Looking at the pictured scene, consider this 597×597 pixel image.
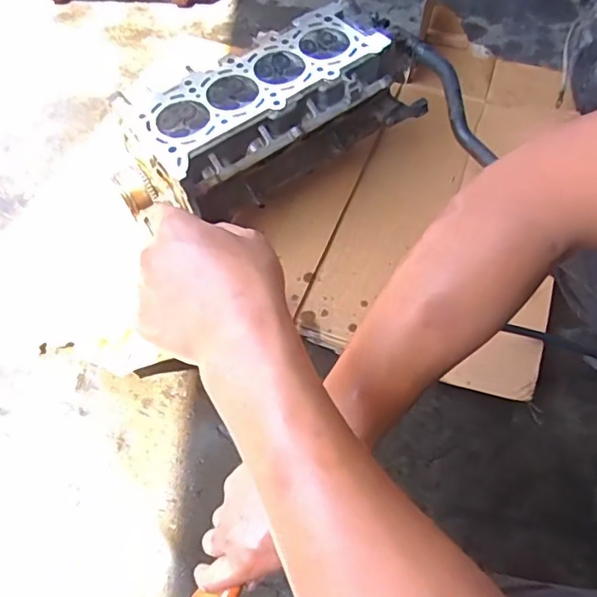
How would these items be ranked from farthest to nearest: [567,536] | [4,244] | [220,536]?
[4,244]
[567,536]
[220,536]

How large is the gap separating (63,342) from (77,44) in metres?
0.75

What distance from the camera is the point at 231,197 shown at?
787mm

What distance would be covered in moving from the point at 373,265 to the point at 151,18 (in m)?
0.81

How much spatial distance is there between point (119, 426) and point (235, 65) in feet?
1.74

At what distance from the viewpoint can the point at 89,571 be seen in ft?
1.89

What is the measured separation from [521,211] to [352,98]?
50.3cm

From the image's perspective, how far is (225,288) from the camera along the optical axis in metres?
0.29

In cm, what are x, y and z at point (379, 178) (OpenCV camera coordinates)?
(13.7, -20.4, 93.2)

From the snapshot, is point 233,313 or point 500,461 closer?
point 233,313

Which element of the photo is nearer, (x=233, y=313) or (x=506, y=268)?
(x=233, y=313)

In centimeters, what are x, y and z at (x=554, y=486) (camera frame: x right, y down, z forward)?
(30.5, 22.5, 65.1)

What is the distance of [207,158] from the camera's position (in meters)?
0.71

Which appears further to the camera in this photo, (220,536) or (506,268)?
(220,536)

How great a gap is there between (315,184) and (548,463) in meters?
0.53

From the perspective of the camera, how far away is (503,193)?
1.081 feet

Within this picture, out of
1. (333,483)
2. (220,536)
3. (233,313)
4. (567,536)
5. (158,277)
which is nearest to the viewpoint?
(333,483)

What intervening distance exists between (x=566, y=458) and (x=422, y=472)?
18.3 cm

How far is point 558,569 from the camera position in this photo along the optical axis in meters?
0.60

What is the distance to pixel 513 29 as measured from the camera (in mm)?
1205

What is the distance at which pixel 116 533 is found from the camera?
1.960 ft

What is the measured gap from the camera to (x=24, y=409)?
674 mm

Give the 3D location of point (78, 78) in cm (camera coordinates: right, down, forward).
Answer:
(-44.6, -44.6, 108.4)
